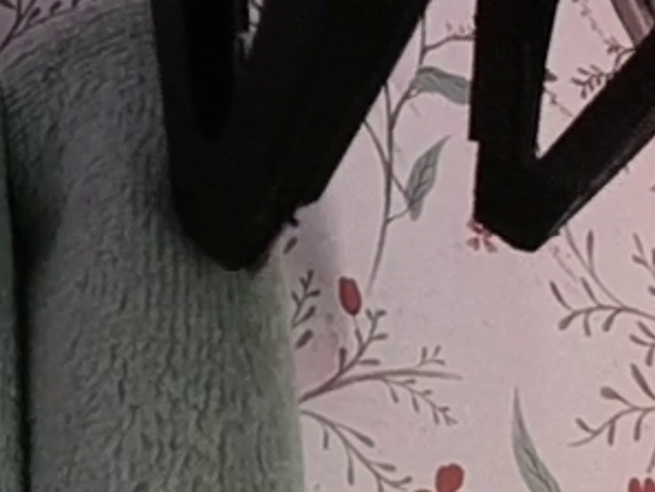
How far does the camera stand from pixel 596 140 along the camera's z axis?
11.8 centimetres

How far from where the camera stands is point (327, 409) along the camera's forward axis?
14.1 cm

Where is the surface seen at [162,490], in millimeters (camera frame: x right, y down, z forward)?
(-18, 28, 81)

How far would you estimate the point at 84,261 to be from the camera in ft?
0.302

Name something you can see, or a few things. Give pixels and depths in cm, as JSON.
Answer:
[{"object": "thick roll", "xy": [157, 418], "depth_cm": 8.4}]

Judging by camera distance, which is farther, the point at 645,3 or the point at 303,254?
the point at 645,3

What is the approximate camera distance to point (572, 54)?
0.813 ft

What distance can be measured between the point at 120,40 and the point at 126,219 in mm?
28

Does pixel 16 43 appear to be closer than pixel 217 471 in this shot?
No

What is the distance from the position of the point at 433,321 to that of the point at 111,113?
0.294 ft

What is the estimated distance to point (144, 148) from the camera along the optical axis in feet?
0.320

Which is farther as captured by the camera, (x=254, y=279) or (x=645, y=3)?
(x=645, y=3)

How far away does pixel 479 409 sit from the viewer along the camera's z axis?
0.158 m

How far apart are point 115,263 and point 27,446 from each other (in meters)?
0.027

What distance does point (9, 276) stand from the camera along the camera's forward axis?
9.7cm

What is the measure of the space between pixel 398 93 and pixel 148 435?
131 millimetres

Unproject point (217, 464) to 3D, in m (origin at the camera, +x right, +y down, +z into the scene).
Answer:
(-0.012, 0.025, 0.084)

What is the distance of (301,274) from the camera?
15.2 cm
